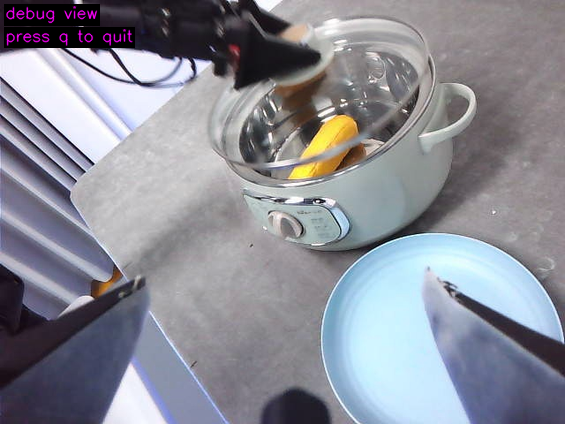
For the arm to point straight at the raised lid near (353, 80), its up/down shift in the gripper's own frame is 1.8 inches up.
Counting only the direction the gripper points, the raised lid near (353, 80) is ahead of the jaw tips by 15.9 inches.
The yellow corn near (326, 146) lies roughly 13.4 inches from the fingertips.
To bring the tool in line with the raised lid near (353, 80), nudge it right.
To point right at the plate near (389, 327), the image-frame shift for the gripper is down.
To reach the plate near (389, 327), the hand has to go right.
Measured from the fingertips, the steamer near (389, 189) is 10.3 inches away.
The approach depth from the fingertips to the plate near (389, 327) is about 7.9 inches.
